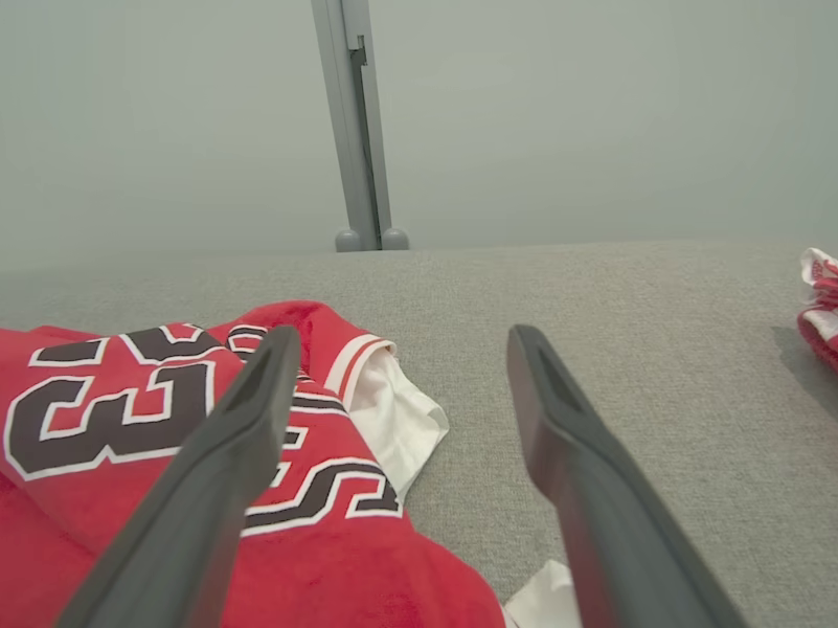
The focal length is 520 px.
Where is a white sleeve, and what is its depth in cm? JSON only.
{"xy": [400, 420], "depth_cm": 23.5}
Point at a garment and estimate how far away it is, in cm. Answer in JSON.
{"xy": [74, 406], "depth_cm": 19.2}
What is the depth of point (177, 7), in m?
0.64
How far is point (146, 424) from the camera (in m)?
0.18
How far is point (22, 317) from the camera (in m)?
0.40
